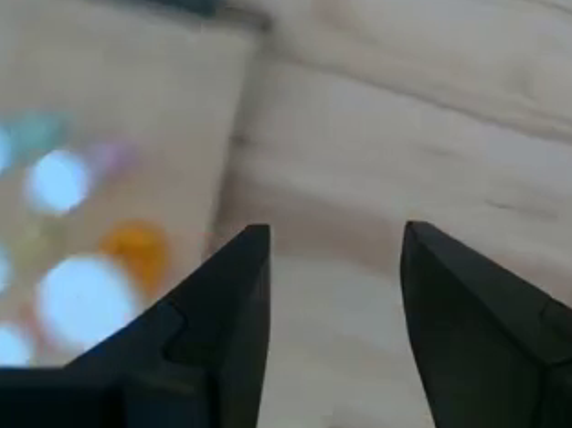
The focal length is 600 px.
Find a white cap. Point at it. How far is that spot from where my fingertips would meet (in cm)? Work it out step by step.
Where the fingertips would meet: at (335, 248), depth ≈ 10.9 cm
White cap: at (84, 299), depth ≈ 27.3 cm
Ahead = object depth − fingertip depth = 27.3 − 10.9 = 16.4 cm
Right of the fingertips ≈ -9.9 cm
Down from the fingertips ≈ 5.2 cm
Distance = √(ahead² + right² + down²) = √(16.4² + (-9.9)² + 5.2²) = 19.8 cm
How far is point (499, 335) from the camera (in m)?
0.07
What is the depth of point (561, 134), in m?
0.34
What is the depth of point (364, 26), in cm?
34.5
